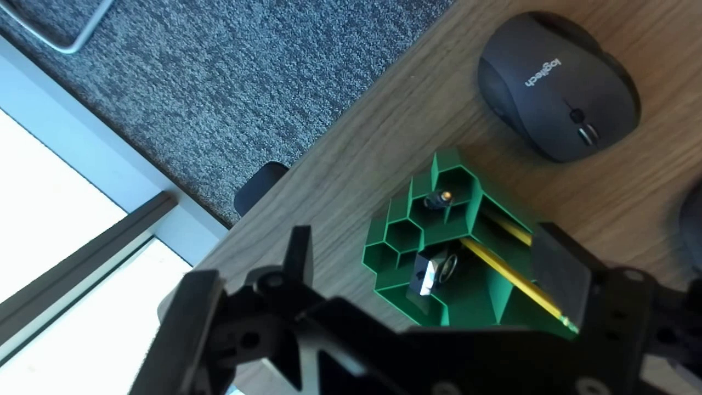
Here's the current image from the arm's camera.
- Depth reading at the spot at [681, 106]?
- 0.254 m
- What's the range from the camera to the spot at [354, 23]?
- 0.954 m
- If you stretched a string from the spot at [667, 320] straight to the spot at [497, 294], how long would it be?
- 0.150 m
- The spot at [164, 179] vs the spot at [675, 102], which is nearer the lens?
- The spot at [675, 102]
